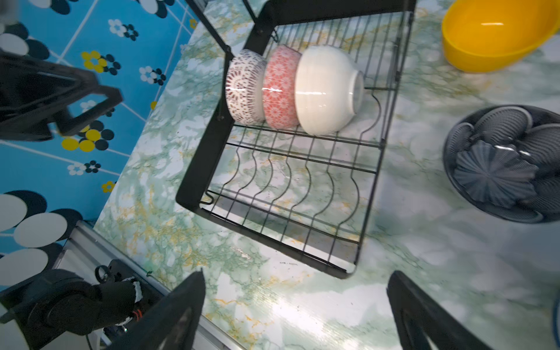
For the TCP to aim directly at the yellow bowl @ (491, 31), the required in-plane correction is 11.1 inches right and 5.2 inches up.
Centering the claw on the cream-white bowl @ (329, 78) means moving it 1.7 inches right and 3.0 inches up.
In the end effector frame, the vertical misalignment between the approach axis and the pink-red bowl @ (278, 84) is 2.7 inches up.
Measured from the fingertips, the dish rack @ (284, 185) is 9.2 inches away.
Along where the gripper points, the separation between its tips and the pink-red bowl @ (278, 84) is 8.6 inches.
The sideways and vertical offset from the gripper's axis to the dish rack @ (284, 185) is 0.5 inches left and 3.1 inches down.
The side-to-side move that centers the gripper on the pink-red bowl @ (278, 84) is 0.7 inches left.
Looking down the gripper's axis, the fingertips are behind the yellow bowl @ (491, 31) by 10.7 inches.
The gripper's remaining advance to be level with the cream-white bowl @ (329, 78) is 7.7 inches.
